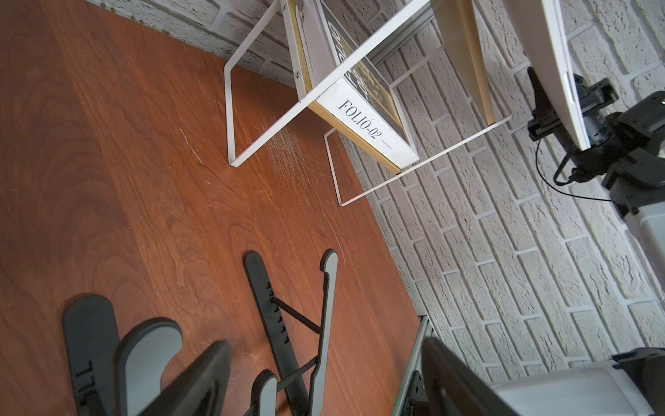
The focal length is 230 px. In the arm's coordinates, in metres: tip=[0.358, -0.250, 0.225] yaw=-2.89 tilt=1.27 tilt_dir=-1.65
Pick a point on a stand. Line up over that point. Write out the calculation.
Stand: pixel (262, 389)
Spot straight below the gripper: (155, 379)
Gap right in the image: about 0.060 m
Gap up in the image: about -0.007 m
Image right, in the arm's axes = (cos(yaw), sin(yaw)) = (cos(-2.89), sin(-2.89)) = (-0.969, -0.249)
Image up, in the arm's axes = (-sin(yaw), cos(yaw)) = (0.249, -0.969)
Move = gap right * image right + gap up * image up = 0.060 * (-0.969, -0.249) + (-0.007) * (0.249, -0.969) = (-0.060, -0.008) m
Target = tip + move = (0.358, -0.250) + (-0.060, -0.008) = (0.298, -0.258) m
Length of the move = sqrt((-0.060)^2 + (-0.008)^2) = 0.061 m
Lined up already (within 0.02 m)? 0.061 >= 0.02, so no
